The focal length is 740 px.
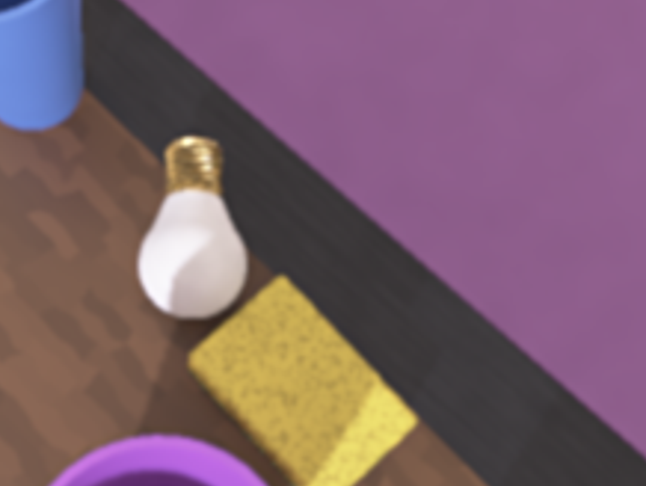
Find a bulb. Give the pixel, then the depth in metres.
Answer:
(194, 238), 0.316 metres

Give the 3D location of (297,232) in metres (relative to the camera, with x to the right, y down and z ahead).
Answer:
(-0.014, -0.005, 0.378)

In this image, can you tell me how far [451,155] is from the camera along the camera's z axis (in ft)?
4.05

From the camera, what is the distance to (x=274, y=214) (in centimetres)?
37.9

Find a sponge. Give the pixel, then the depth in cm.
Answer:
(300, 392), 32.1 cm

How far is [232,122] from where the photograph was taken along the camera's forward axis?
0.39 m

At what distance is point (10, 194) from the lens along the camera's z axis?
357 mm

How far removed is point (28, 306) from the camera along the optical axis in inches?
13.37

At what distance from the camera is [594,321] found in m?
1.19

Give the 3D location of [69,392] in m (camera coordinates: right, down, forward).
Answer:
(-0.118, 0.069, 0.330)

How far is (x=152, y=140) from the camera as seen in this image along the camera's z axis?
0.38 meters

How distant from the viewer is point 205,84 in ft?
1.30
